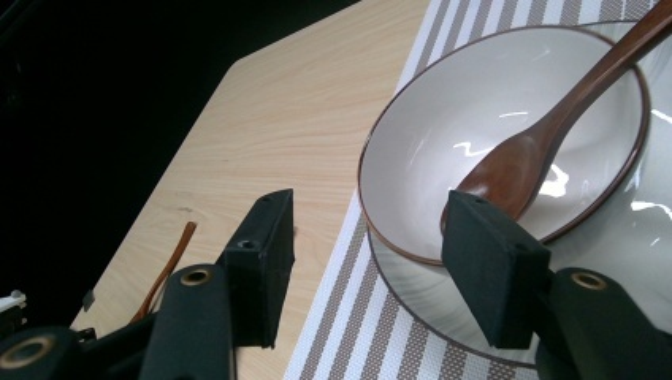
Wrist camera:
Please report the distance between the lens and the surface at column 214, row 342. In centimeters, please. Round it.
5
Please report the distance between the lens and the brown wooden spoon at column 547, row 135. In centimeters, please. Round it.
14
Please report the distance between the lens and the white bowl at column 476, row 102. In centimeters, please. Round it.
18
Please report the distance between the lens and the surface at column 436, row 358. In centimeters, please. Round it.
18
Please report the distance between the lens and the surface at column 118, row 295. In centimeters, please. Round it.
49
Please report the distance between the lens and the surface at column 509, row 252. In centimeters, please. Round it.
7
